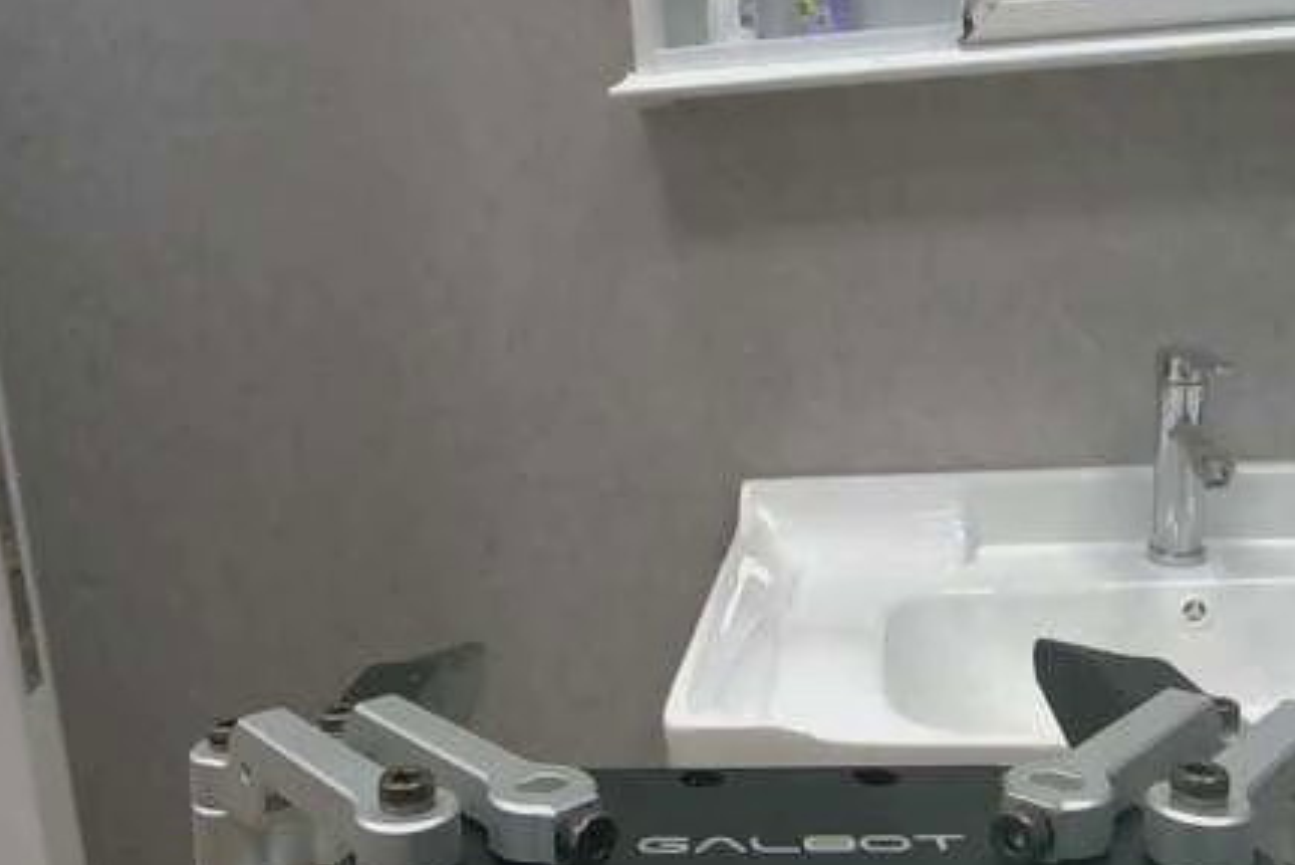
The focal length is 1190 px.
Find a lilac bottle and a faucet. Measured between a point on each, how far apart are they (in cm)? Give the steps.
Lilac bottle: pixel (826, 1), depth ≈ 96.8 cm
Faucet: pixel (1194, 465), depth ≈ 94.8 cm
Difference in the image plane ≈ 47.7 cm
Depth difference = 96.8 - 94.8 = 2.0 cm
Distance = √(difference in the image plane² + depth difference²) = √(47.7² + 2.0²) = 47.7 cm
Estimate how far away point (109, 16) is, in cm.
110.5
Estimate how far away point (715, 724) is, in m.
0.695
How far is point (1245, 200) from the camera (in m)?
1.023
